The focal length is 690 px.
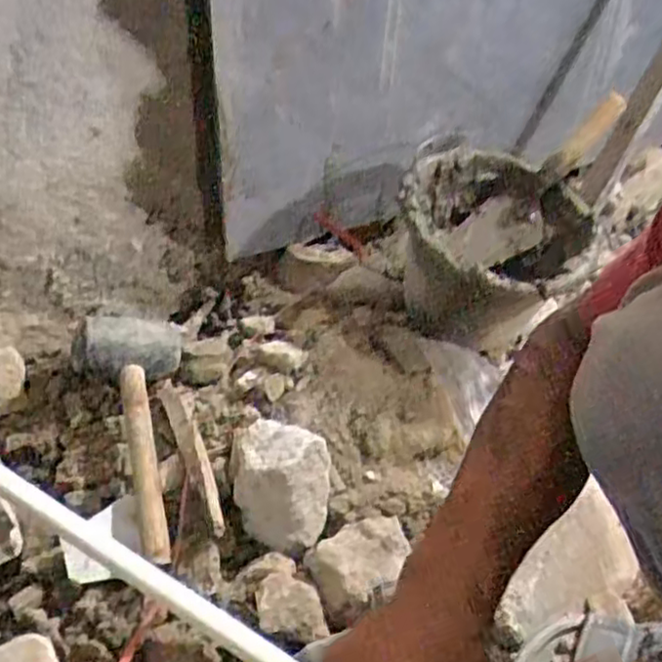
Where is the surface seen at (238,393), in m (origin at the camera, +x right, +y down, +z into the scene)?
(-0.104, 0.070, 0.782)

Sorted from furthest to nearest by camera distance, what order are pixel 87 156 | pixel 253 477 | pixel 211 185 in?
pixel 211 185
pixel 87 156
pixel 253 477

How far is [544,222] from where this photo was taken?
2.721ft

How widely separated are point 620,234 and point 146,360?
756 mm

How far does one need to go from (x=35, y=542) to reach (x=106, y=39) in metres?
0.50

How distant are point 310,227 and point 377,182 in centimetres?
10.8

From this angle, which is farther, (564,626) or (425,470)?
(425,470)

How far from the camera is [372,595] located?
0.61 metres

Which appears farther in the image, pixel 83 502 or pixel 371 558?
pixel 83 502

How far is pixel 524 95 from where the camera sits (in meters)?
0.93

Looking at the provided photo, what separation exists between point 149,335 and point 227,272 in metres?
0.16

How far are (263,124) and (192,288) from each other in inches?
9.05

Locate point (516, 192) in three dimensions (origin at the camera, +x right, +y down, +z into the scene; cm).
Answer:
(23.3, -17.4, 87.2)

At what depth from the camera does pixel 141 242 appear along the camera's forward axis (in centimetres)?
83.8

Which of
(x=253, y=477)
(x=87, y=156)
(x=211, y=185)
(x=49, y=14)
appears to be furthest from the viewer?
(x=211, y=185)

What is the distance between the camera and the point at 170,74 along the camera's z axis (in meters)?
0.69

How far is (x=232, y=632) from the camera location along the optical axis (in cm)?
57.7

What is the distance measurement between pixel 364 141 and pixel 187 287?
0.29 metres

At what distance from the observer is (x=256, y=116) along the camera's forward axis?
807 millimetres

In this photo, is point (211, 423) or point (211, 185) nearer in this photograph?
point (211, 423)

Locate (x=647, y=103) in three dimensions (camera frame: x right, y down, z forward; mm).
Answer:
(403, -288, 881)

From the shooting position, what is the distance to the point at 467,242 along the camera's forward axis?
87.0 cm

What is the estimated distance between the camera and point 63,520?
60.0cm
